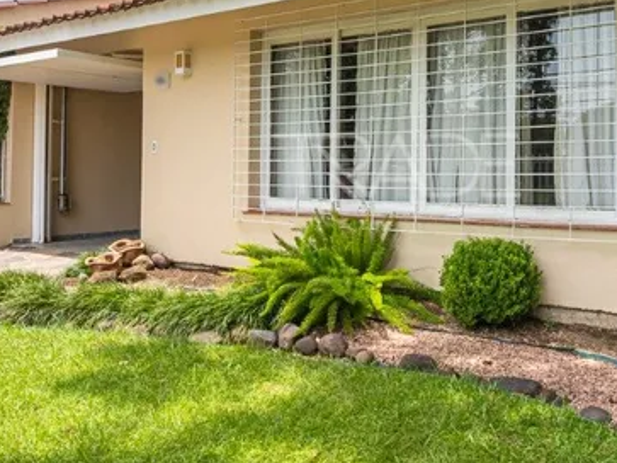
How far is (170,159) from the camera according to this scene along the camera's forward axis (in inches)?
425

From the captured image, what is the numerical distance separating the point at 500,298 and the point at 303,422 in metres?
2.71

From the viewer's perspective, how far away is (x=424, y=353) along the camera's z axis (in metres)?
6.29

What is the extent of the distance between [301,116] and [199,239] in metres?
2.59

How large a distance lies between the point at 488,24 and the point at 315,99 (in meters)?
2.69

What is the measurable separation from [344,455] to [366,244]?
370 cm

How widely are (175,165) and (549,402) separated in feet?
24.1

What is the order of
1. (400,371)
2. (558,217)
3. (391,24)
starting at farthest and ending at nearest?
(391,24) → (558,217) → (400,371)

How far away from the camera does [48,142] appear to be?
13814 mm

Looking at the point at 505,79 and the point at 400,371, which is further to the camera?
the point at 505,79

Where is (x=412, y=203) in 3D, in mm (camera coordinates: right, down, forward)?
(1297, -358, 8042)

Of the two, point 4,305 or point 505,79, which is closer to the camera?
point 505,79

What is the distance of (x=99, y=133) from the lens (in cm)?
1507

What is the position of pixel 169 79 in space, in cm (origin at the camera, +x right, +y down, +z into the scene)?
(-214, -244, 1072)

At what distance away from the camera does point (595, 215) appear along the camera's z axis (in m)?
6.59

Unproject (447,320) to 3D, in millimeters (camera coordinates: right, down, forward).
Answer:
(1554, 961, 7252)

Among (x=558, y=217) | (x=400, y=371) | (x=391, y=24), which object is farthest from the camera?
(x=391, y=24)

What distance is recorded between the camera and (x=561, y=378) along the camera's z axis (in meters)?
5.38

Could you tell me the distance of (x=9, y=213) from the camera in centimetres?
1351

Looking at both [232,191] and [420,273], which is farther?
[232,191]

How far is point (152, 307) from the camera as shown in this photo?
776 cm

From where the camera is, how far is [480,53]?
7.36m

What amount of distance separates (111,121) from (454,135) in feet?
32.1
